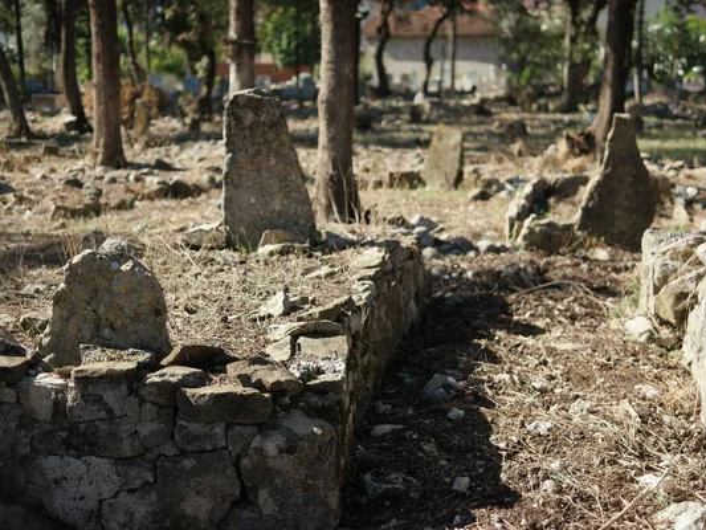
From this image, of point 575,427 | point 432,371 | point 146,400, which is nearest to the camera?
point 146,400

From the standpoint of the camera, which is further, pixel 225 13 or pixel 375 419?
pixel 225 13

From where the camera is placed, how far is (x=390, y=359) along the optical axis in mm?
7296

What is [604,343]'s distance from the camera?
745 cm

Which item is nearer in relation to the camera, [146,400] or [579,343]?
[146,400]

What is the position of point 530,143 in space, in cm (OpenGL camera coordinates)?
(344, 235, -1909)

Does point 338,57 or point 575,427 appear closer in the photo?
point 575,427

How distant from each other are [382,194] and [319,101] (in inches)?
135

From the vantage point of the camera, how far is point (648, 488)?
5083 millimetres

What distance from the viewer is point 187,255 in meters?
7.30

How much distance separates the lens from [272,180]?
774cm

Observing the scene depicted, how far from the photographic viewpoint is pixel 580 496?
5084 millimetres

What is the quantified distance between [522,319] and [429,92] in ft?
106

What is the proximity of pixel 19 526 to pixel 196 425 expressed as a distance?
100 cm

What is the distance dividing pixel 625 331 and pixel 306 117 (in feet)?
61.6

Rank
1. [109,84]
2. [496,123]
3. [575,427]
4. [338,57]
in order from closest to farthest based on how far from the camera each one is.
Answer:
1. [575,427]
2. [338,57]
3. [109,84]
4. [496,123]

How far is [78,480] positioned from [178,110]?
2357 cm

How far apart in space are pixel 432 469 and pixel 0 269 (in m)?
3.90

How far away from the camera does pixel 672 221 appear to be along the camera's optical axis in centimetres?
1115

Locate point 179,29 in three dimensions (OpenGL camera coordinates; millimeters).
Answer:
(-4888, 6624, -27776)

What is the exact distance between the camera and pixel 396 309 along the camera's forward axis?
7640 millimetres

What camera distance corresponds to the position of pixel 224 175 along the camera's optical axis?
772 centimetres

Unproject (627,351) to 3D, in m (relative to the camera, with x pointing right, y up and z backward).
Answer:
(2.02, -0.64, -7.25)
